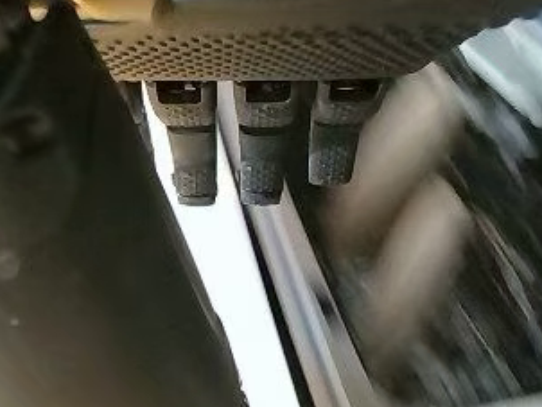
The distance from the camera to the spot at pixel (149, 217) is 63 mm.
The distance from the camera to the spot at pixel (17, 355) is 55 mm.
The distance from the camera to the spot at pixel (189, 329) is 68 mm.
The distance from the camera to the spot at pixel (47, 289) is 54 mm.
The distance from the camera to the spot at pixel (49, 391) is 58 mm.
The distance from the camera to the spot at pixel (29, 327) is 55 mm.
